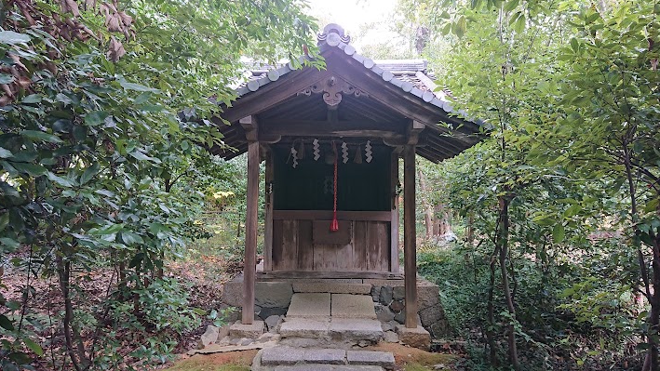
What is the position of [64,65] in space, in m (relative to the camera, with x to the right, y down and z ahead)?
(-1.03, -0.46, 1.51)

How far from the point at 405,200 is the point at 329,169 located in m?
2.07

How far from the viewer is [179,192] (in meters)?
3.18

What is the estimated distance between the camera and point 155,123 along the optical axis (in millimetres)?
2134

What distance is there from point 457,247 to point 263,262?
345cm

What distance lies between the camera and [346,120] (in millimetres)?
6079

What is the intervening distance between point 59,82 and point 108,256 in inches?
63.6

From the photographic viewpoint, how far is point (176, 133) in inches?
110

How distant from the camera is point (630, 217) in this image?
231 centimetres

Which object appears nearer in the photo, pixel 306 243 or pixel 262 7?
pixel 262 7

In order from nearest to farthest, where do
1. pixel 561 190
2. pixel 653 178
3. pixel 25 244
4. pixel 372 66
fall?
1. pixel 25 244
2. pixel 653 178
3. pixel 561 190
4. pixel 372 66

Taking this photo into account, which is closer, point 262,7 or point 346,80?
point 262,7

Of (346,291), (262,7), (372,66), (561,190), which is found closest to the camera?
(262,7)

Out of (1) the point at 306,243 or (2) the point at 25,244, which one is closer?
(2) the point at 25,244

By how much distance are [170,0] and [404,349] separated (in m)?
4.78

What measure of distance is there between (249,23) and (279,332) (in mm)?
3964

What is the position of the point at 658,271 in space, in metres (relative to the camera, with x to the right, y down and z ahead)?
(1.92, 0.50, 2.22)

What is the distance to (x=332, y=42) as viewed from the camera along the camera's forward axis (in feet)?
15.8

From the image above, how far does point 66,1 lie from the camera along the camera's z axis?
1.77 metres

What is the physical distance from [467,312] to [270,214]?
146 inches

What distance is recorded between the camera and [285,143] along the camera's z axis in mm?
7017

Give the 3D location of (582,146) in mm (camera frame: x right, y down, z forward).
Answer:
(1557, -240, 2365)

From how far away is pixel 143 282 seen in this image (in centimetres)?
275
